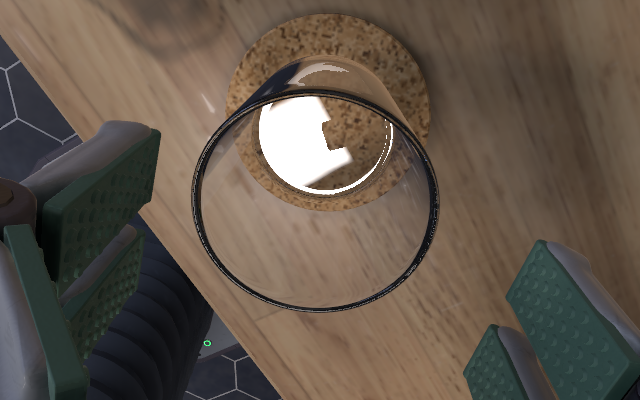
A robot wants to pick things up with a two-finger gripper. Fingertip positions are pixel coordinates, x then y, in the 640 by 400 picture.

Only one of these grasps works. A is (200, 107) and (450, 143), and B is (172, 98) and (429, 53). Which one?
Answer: A

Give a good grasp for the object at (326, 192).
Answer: [[235, 139], [416, 106]]

